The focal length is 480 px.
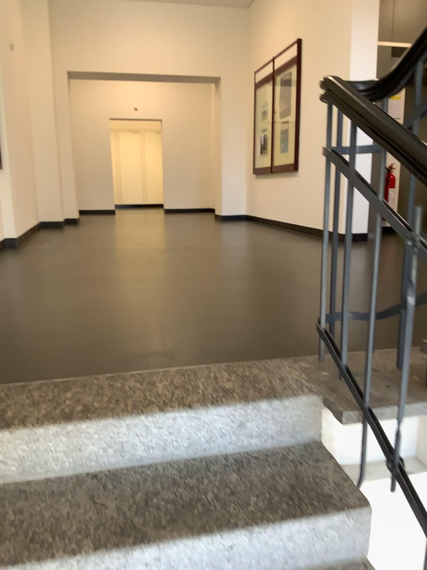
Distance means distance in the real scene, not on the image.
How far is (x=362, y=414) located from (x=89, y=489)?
0.78m

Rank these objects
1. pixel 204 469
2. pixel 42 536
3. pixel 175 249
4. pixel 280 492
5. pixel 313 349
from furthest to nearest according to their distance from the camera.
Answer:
pixel 175 249, pixel 313 349, pixel 204 469, pixel 280 492, pixel 42 536

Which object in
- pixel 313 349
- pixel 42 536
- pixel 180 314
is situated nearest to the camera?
pixel 42 536

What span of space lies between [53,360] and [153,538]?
33.8 inches

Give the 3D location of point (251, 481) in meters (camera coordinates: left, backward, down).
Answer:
(-0.11, -1.30, 0.55)

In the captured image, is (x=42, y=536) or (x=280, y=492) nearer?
(x=42, y=536)

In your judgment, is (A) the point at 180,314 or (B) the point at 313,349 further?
(A) the point at 180,314

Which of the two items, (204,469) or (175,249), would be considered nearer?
(204,469)

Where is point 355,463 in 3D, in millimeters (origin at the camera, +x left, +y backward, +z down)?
(-445, -1479, 573)

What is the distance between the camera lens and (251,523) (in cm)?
115

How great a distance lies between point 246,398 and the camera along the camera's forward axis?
4.77ft

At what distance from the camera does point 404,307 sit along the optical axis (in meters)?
1.11

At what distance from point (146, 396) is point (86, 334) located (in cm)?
71

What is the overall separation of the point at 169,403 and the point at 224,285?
1.67m

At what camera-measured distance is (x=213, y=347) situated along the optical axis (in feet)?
6.20

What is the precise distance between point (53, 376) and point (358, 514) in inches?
40.8

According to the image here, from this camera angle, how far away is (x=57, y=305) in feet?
8.50

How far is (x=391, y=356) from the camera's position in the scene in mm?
1775

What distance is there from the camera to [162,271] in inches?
138

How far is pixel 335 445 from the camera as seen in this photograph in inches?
58.1

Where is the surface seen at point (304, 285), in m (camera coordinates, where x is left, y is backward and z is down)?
(-0.59, -3.06, 0.04)

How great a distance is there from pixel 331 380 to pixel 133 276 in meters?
2.06

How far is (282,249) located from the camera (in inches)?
177
